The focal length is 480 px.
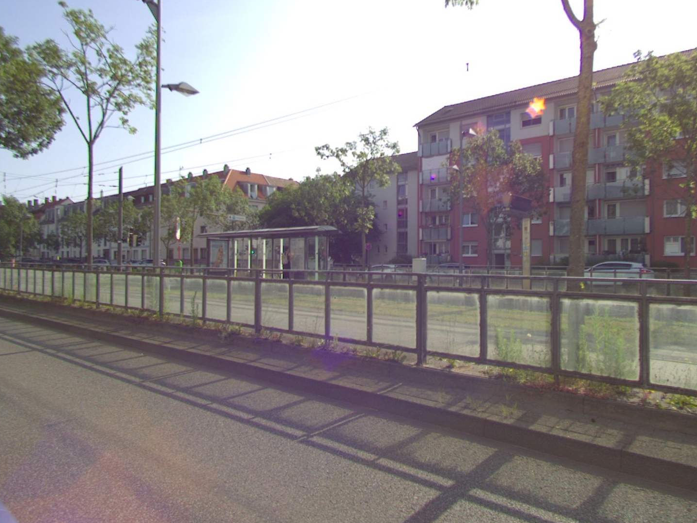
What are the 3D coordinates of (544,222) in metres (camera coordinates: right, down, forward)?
(15.88, -3.08, 38.76)

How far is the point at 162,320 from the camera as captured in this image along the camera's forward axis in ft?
28.8

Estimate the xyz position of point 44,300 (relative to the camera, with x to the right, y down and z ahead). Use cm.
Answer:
(-806, 99, 1302)

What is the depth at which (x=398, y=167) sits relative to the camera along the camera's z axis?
20983mm

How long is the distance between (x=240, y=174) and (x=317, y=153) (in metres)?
54.2

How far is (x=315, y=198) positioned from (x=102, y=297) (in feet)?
96.8

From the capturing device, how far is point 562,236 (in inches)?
1532

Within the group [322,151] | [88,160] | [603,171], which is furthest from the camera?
[603,171]

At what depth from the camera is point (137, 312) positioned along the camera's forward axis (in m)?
10.0

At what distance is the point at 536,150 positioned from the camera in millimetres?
39398

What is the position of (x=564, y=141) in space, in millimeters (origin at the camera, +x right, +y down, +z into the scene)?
(17633, -9481, 38833)

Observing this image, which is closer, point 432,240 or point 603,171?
point 603,171

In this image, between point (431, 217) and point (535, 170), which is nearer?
point (535, 170)

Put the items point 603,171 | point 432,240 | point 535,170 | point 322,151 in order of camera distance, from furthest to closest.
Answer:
point 432,240, point 603,171, point 535,170, point 322,151

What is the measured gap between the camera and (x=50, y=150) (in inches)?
903

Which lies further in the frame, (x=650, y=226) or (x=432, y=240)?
(x=432, y=240)

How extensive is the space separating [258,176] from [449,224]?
3955cm

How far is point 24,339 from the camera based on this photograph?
913 cm

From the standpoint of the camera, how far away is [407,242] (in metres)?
54.0

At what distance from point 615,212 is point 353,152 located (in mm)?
25156

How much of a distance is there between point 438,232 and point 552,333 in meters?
36.5

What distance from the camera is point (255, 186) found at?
69.2 m

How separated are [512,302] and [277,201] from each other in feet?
140
